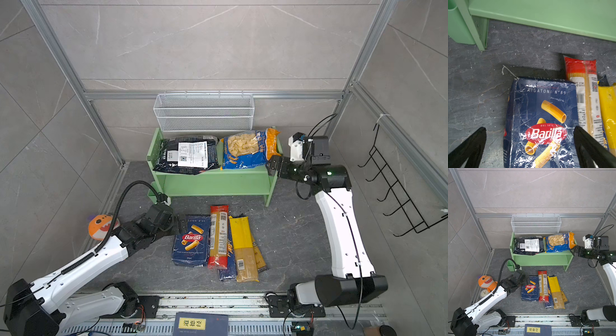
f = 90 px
Question: what is distance of the box located at column 541, row 116 to the camera
Answer: approximately 7.4 in

Question: Would the gripper have to move left or right to meet the box located at column 541, row 116?
Answer: right

